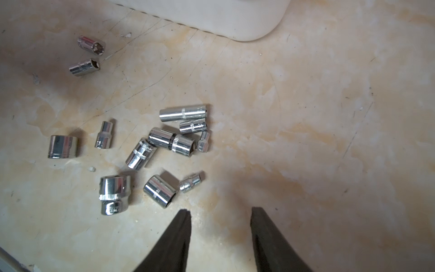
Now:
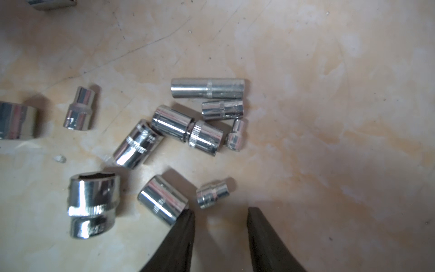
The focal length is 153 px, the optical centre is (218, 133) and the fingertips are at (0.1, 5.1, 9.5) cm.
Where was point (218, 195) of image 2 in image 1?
[194, 183]
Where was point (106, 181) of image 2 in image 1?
[121, 178]
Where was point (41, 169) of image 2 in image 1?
[80, 177]
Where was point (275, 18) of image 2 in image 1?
[226, 62]
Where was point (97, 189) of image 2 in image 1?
[116, 183]
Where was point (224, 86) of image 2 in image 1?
[192, 111]
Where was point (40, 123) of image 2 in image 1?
[79, 147]
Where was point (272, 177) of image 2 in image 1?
[231, 168]
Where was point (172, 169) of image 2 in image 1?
[164, 169]
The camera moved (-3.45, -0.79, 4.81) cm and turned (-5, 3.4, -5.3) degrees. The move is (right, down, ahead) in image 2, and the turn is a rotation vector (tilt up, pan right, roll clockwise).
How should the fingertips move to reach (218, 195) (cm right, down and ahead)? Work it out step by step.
Same point in image 1: (194, 183)
Lens distortion: small
With the camera's turn undone = (194, 183) rotated by (5, -3.4, 5.3) degrees = (181, 166)
Disparity in x = 181 - 218 = -37 px
Pixels from centre = 181 - 218 = -37 px
Depth = (focal length * move right - pixels from centre * move ahead) / disparity = (153 * (-3.45) - (-37) * 4.81) / (-37) = (-527.85 - (-177.97)) / (-37) = -349.88 / (-37) = 9.5 cm
Right of the camera ≈ 0.0 cm
Down from the camera ≈ 3.6 cm
Offset = (right, down, depth) - fingertips = (0.0, 3.6, 9.5) - (0.1, 5.1, 9.5) = (-0.1, -1.5, 0.0) cm
Between the fingers? maybe
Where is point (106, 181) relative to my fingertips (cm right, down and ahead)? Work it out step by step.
Same point in image 1: (121, 178)
Lens distortion: small
With the camera's turn undone = (121, 178) rotated by (5, -3.4, 5.3) degrees = (107, 156)
Disparity in y = 156 - 181 = -25 px
Pixels from centre = 156 - 133 = 23 px
Depth = (focal length * move down - pixels from centre * move ahead) / disparity = (153 * (-0.79) - 23 * 4.81) / (-25) = (-120.87 - 110.63) / (-25) = -231.5 / (-25) = 9.3 cm
Right of the camera ≈ -6.9 cm
Down from the camera ≈ 2.7 cm
Offset = (right, down, depth) - fingertips = (-6.9, 2.7, 9.3) - (0.1, 5.1, 9.5) = (-7.0, -2.4, -0.2) cm
Between the fingers? no
